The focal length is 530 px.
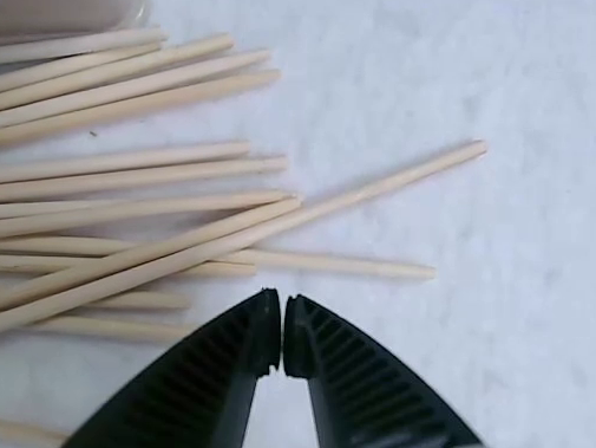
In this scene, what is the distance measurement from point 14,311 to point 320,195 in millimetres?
104

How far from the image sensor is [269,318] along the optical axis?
12.7cm

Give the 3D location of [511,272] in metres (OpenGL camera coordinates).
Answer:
(0.077, -0.018, -0.190)

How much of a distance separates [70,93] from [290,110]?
0.076 metres

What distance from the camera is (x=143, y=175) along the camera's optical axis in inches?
7.17

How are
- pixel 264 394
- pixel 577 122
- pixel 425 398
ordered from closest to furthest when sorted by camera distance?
pixel 425 398 < pixel 264 394 < pixel 577 122

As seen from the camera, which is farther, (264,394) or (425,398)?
(264,394)

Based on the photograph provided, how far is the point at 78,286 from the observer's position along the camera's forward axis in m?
0.171

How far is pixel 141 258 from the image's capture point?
174mm

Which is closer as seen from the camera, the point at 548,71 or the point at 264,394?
the point at 264,394

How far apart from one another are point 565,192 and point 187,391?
0.540ft

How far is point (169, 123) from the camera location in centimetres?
19.0

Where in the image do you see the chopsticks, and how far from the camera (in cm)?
[105, 201], 17.8 cm

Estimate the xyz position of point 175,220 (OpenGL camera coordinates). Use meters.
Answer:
(-0.041, 0.001, -0.182)

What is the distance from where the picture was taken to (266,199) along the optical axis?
185mm

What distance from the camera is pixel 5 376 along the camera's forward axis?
16.6cm

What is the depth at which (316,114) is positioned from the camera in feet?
0.644

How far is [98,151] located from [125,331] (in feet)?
0.203
